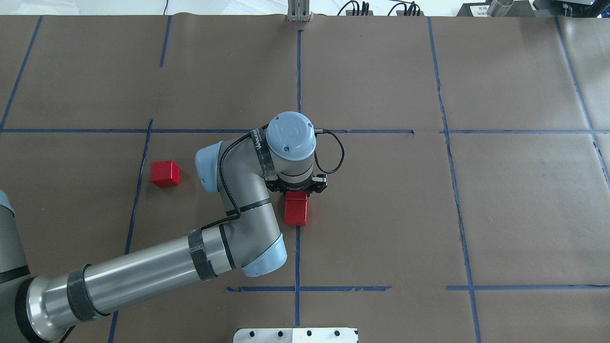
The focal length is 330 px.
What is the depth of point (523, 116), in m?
0.926
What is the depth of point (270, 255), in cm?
51.6
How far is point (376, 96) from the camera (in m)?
0.939
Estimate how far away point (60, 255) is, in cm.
77.1
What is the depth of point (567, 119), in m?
0.918
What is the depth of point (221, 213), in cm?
81.7
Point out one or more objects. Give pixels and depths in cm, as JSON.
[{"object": "aluminium profile post", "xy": [298, 10], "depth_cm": 99.3}]
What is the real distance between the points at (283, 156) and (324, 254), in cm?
35.0
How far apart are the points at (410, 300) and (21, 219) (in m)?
0.936
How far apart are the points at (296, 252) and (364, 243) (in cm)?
16.3
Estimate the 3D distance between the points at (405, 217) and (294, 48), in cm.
58.1
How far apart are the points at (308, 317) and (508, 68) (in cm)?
89.2
